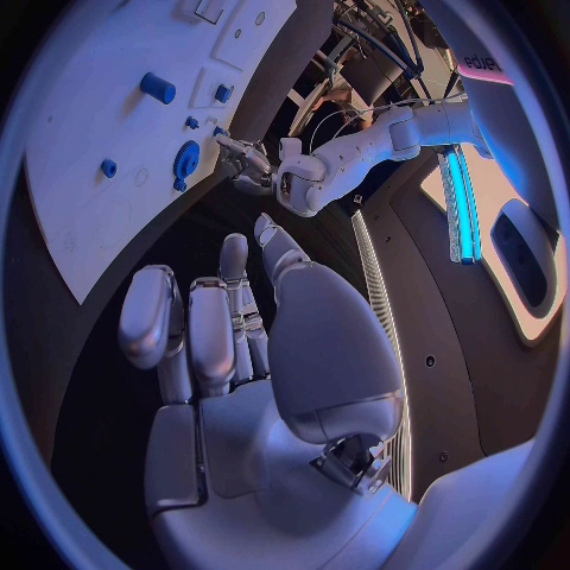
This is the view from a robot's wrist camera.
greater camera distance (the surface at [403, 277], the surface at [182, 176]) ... the surface at [403, 277]
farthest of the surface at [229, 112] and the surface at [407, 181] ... the surface at [407, 181]
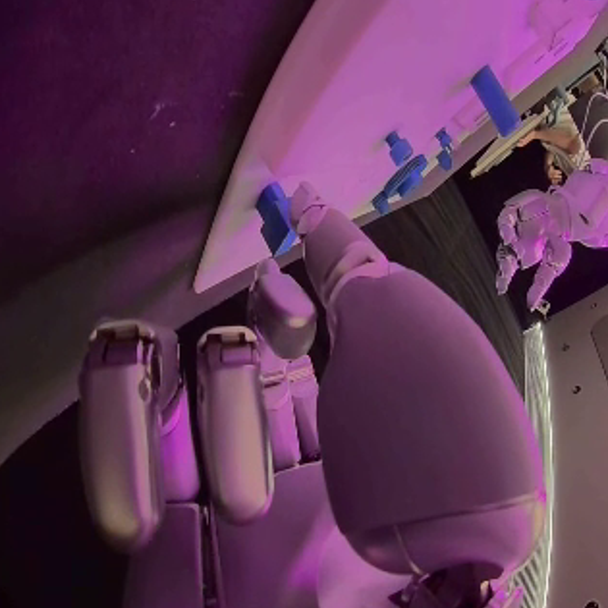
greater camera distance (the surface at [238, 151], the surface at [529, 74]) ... the surface at [529, 74]
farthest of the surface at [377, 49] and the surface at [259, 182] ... the surface at [259, 182]
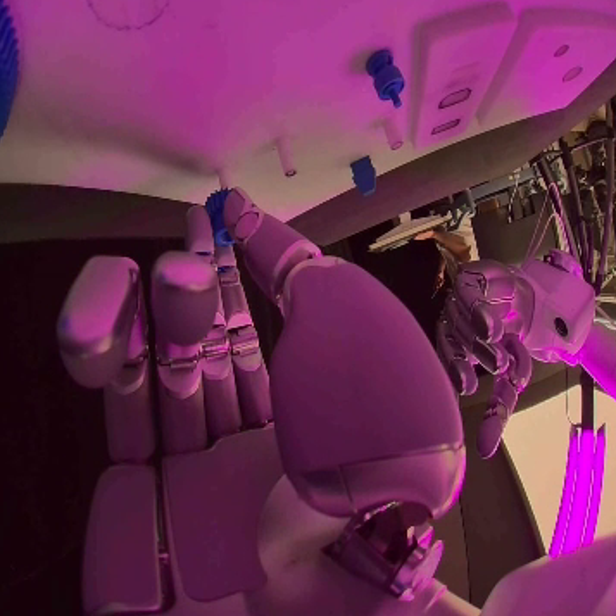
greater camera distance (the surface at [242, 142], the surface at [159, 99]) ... the surface at [242, 142]
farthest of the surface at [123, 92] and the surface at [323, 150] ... the surface at [323, 150]
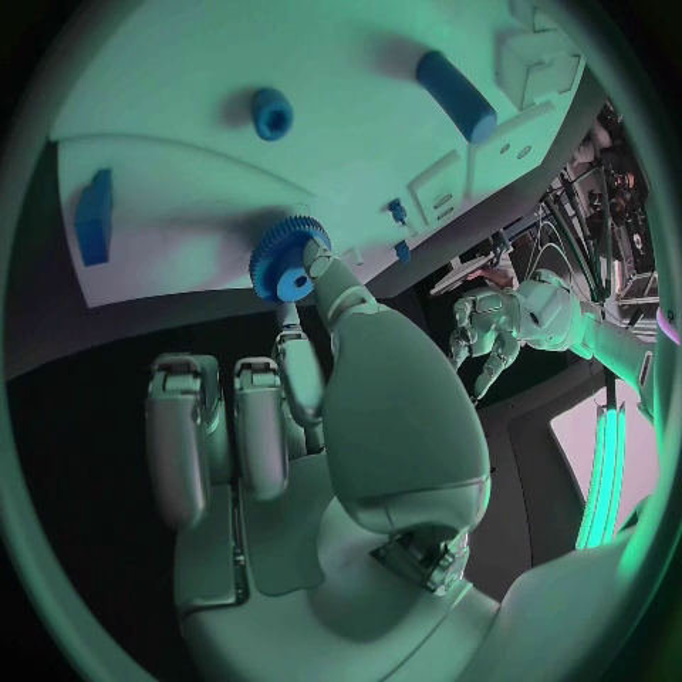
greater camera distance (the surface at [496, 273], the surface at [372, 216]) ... the surface at [496, 273]
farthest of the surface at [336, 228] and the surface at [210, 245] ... the surface at [336, 228]
